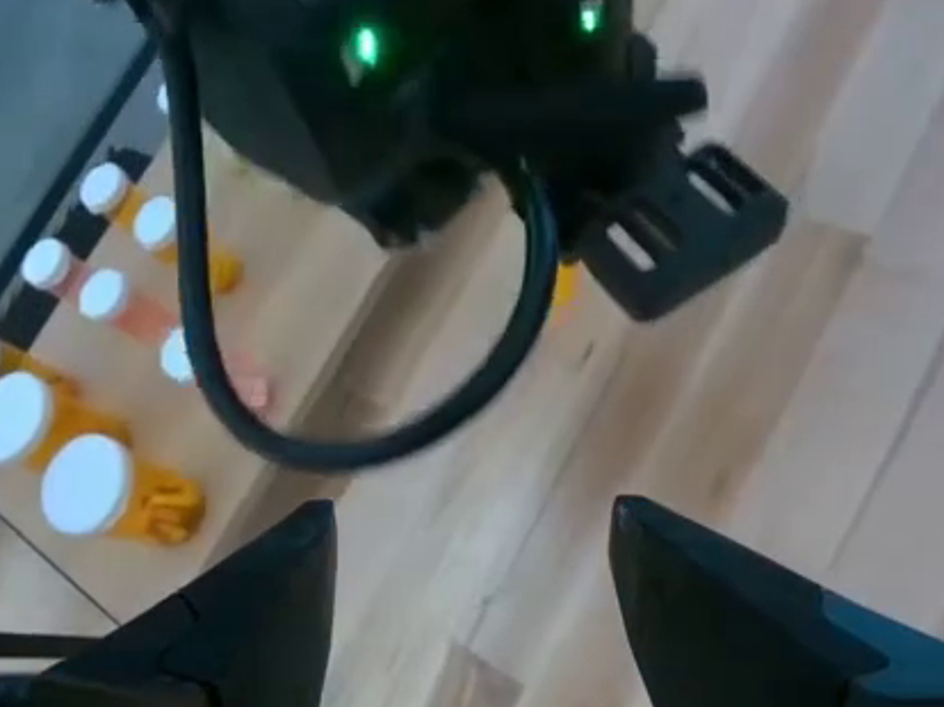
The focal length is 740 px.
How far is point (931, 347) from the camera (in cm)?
32.5
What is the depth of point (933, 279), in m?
0.334
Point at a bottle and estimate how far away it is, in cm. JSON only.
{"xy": [110, 496], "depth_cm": 31.7}
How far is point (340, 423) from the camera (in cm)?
42.0
